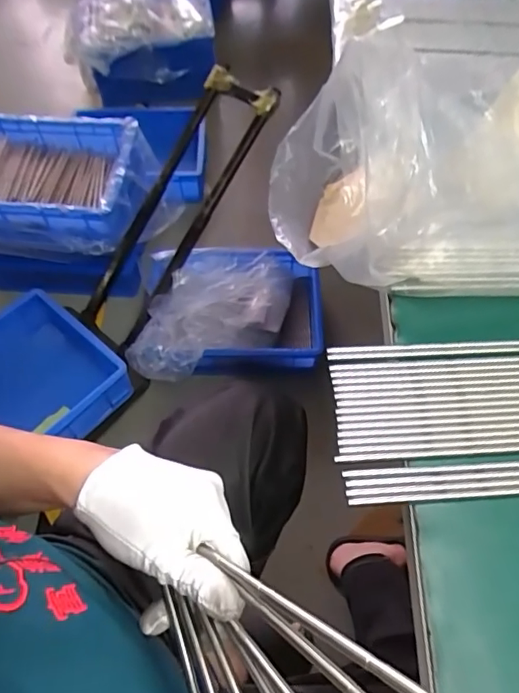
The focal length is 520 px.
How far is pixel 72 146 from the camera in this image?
117.3 centimetres

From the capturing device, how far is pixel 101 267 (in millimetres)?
1160

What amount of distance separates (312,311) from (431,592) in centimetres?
94.5

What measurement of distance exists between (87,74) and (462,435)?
145.7 centimetres

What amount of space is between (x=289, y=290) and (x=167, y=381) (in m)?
0.363

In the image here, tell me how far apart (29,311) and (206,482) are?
902 mm

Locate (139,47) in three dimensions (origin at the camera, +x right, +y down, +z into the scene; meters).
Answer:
(-0.318, -0.788, 1.350)

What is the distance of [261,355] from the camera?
1147 mm

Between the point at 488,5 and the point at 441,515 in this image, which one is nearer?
the point at 441,515

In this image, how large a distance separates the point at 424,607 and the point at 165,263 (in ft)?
3.092

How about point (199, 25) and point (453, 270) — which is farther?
point (199, 25)

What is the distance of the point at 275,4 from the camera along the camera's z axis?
1.942 meters

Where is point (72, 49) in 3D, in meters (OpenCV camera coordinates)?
(-0.495, -0.784, 1.350)

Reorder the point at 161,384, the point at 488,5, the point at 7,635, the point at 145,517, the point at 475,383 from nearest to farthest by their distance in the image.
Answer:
the point at 7,635 < the point at 145,517 < the point at 475,383 < the point at 488,5 < the point at 161,384

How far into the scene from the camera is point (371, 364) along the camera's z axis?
413mm

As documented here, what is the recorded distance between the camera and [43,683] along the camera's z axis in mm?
229

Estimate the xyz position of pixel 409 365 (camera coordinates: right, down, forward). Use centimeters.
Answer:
(11.9, 1.5, 41.2)

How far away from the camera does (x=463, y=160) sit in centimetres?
41.8

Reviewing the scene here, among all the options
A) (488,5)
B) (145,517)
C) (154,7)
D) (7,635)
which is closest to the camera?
(7,635)

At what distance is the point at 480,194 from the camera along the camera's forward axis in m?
0.433

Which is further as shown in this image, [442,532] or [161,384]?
[161,384]

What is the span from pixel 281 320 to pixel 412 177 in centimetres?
86.0

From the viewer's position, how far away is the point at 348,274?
16.96 inches
